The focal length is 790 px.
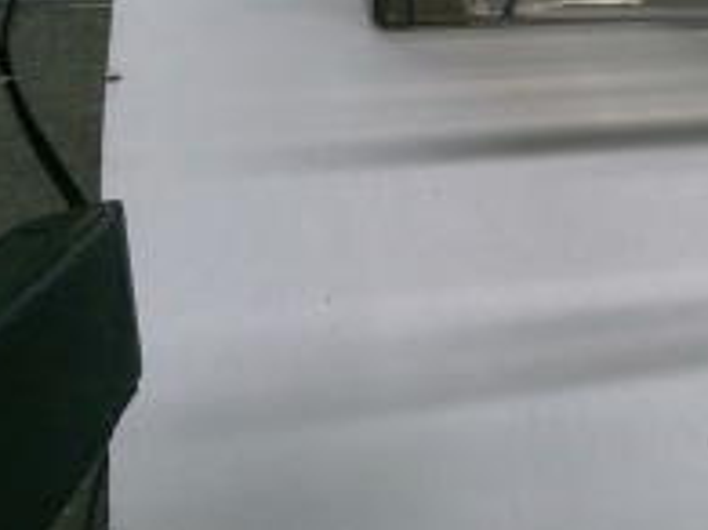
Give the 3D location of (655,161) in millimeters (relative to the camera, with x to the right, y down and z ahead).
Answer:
(85, -29, 214)

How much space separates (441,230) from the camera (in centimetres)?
19.7

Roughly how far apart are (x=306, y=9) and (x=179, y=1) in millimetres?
39

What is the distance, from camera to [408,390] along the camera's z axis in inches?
6.78

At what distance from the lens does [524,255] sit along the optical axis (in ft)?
0.64

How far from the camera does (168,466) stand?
0.16 metres

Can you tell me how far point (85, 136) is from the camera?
1156mm

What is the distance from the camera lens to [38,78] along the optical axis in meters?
1.22

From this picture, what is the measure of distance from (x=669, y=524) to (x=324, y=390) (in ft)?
0.25

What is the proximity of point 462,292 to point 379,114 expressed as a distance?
0.06 m

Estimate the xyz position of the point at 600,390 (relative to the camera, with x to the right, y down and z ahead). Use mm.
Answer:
(55, 28, 173)

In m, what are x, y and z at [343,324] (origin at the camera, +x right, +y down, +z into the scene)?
(-0.002, 0.013, 0.181)

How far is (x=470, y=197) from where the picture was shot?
0.20 meters

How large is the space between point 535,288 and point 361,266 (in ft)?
0.14

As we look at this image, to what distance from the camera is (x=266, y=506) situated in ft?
0.52

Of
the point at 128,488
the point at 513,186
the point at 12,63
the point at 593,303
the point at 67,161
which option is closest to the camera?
the point at 128,488

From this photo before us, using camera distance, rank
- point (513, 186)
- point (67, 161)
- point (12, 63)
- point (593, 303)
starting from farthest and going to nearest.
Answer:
point (12, 63)
point (67, 161)
point (513, 186)
point (593, 303)

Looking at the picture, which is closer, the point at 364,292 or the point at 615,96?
the point at 364,292

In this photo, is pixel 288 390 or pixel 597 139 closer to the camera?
pixel 288 390

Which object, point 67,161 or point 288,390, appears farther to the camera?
point 67,161

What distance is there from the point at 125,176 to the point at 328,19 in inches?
3.24

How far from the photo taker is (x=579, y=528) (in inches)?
6.13

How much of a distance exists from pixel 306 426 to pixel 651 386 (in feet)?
0.25
